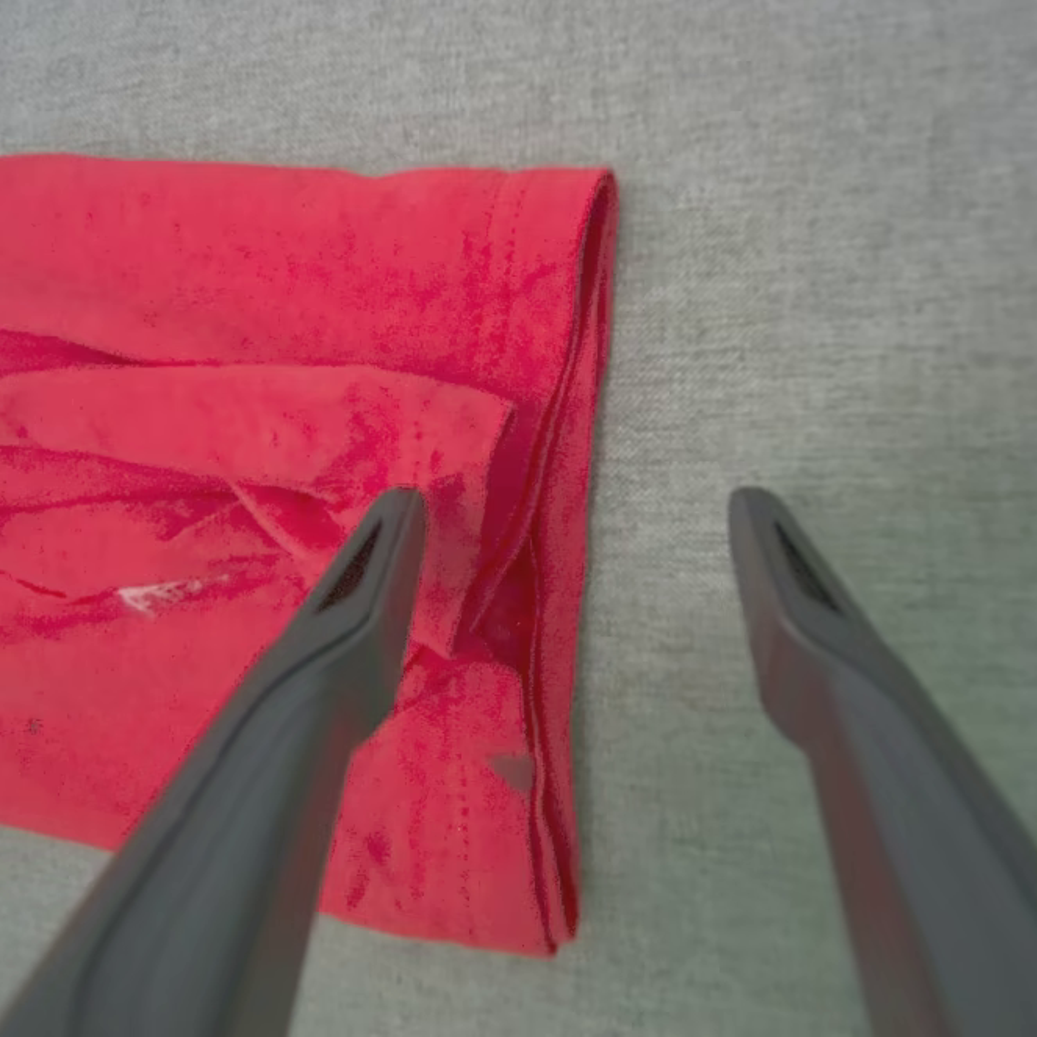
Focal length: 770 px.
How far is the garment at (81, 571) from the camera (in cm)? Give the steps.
True size ≈ 14.3 cm
Opposite edges: (74, 837), (92, 160)
Apparent size = √((92 - 74)² + (837 - 160)²) = 677 px
Depth = focal length × true size / apparent size = 770 × 14.3 / 677 = 16.3 cm
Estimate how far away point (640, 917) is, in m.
0.128
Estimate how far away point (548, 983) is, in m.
0.132
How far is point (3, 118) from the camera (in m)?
0.182
